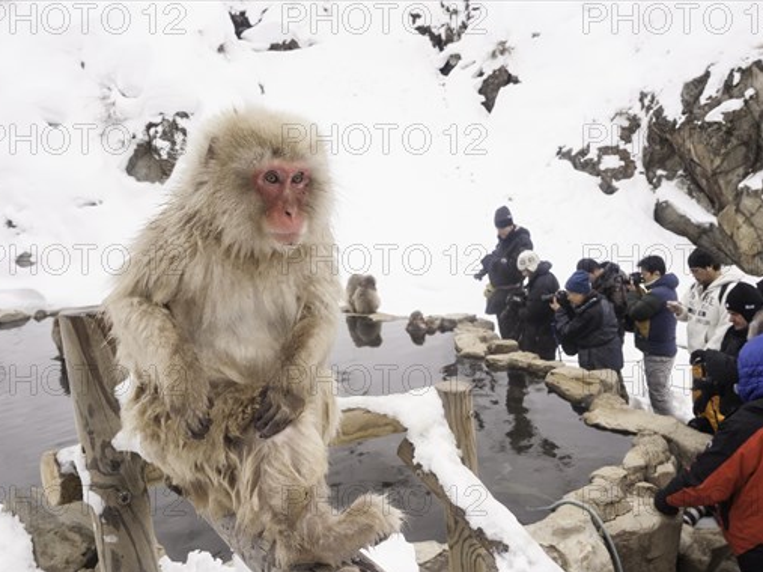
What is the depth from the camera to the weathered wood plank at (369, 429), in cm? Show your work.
Edges: (333, 443), (404, 429)
True size parallel to the image plane ≈ 26.6 cm
Size in the image = sqrt((404 - 333)^2 + (443 - 429)^2) = 72 px
Focal length ≈ 550 px
Distance = focal length * true size / size in the image = 550 * 26.6 / 72 = 203.2 cm
